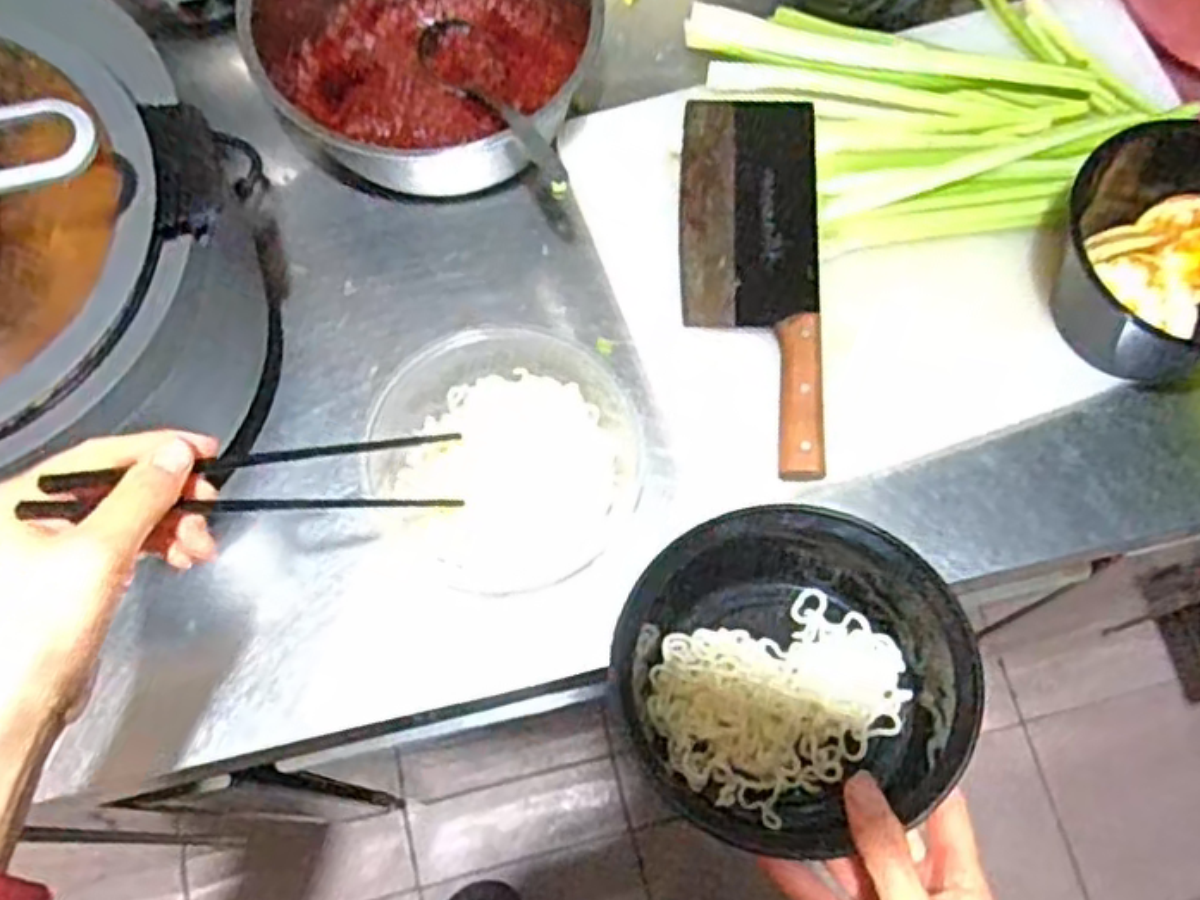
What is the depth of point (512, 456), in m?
0.593
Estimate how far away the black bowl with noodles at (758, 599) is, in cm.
47.4
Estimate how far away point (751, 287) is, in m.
0.657
